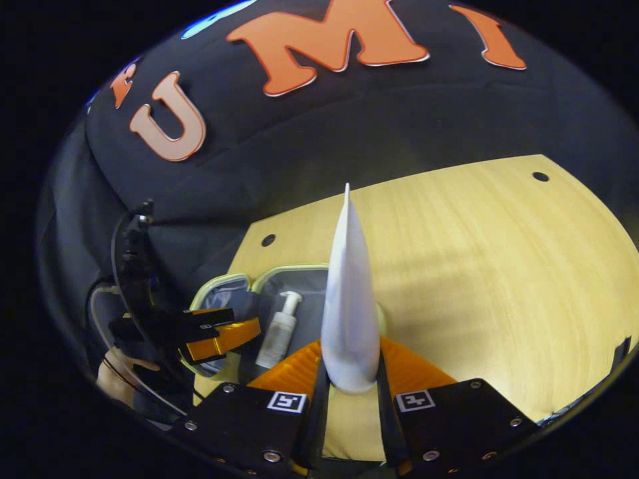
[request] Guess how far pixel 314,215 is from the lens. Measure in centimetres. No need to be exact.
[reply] 63 centimetres.
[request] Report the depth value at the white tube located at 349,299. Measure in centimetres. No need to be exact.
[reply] 10 centimetres.
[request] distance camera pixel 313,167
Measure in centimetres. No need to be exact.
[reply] 54 centimetres.
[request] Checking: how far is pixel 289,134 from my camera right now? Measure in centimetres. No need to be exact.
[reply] 44 centimetres.
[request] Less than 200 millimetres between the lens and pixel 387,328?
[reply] No.
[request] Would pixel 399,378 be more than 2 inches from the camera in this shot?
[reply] Yes.
